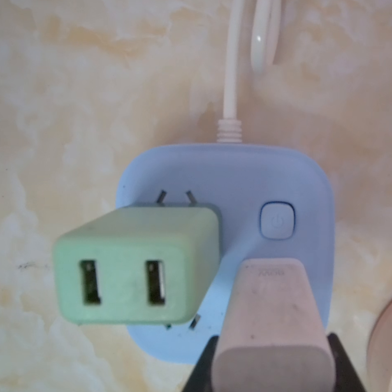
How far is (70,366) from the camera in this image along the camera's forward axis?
0.192 m

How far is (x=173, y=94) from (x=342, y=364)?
0.132 m

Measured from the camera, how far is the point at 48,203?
0.578 ft

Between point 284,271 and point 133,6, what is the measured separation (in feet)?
0.450

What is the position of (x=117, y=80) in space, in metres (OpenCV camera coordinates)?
(-0.036, -0.054, 0.155)

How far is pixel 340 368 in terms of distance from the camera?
0.068m

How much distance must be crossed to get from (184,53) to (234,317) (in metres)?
0.119

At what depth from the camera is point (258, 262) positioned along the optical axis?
0.386ft

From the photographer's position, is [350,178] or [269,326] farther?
[350,178]

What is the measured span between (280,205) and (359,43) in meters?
0.086

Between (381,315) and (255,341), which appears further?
(381,315)

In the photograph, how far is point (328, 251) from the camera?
112 millimetres

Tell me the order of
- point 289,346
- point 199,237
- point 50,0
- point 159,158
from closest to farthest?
point 289,346
point 199,237
point 159,158
point 50,0

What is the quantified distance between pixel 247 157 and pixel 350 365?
7.8 centimetres

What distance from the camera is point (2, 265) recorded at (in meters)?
0.190

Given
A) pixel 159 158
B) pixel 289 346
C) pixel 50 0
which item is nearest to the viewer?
pixel 289 346

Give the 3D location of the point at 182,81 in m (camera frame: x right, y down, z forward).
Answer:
(-0.005, -0.054, 0.146)

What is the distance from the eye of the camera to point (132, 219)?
0.334 feet

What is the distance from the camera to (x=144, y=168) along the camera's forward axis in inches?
5.02

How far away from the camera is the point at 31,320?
192 millimetres

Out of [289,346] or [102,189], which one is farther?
[102,189]

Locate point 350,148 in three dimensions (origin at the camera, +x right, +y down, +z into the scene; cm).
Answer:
(8.0, -2.3, 12.9)

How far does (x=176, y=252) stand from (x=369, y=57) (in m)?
0.126
